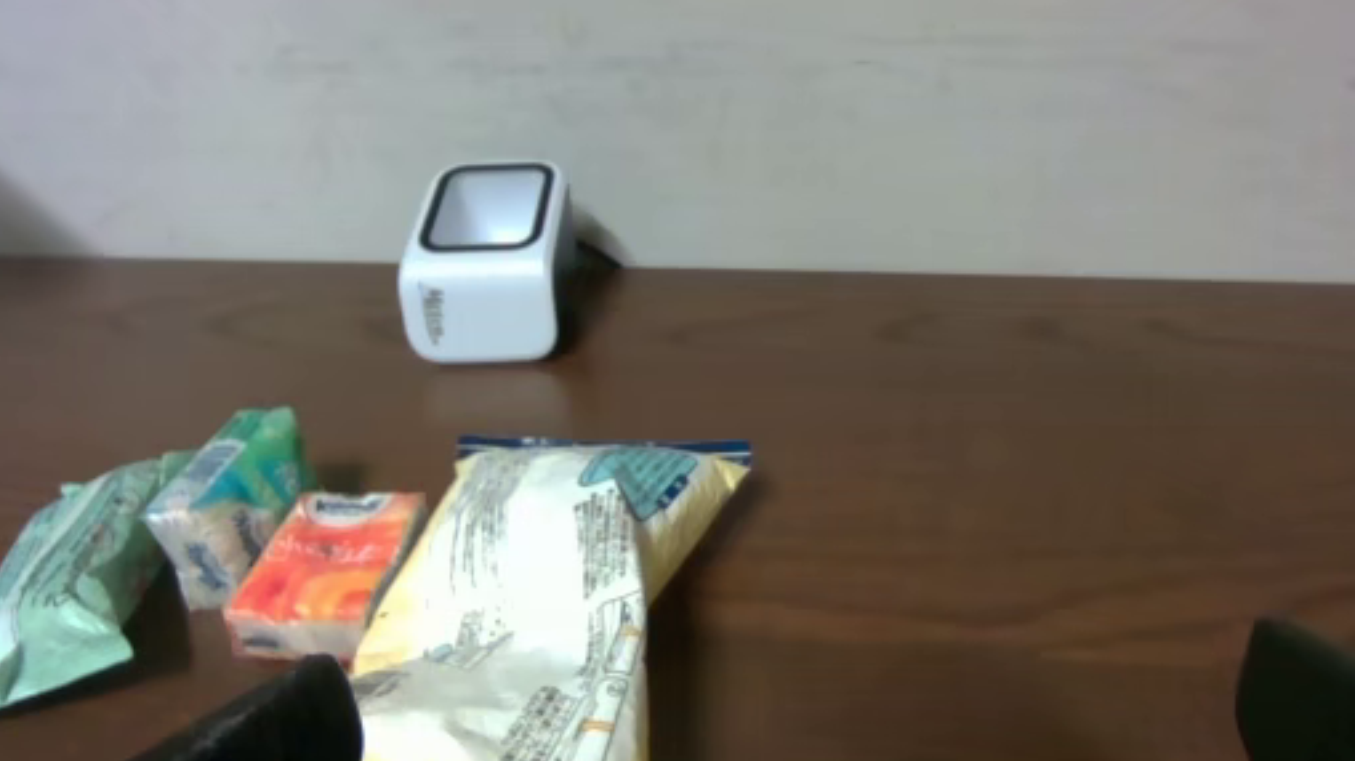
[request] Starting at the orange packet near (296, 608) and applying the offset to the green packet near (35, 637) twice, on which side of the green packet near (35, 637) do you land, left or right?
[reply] left
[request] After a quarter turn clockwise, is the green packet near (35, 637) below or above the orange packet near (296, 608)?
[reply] above
